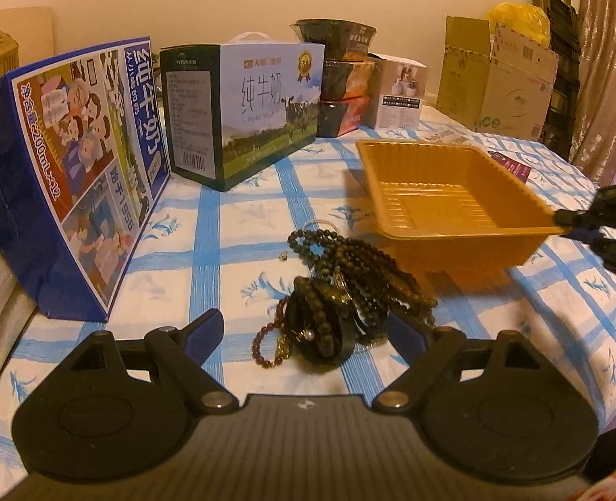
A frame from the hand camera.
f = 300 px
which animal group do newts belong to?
amphibians
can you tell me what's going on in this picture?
a robot gripper is in front of a table with a pile of beaded strands, some printed cardboard boxes and an open plastic tray, while another gripper reaches in from the right.
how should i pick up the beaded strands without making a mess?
lift them gently one at a time so they don't tangle or snap.
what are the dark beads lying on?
the dark beads are lying on a table covered with a patterned cloth.
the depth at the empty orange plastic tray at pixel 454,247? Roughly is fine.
9 inches.
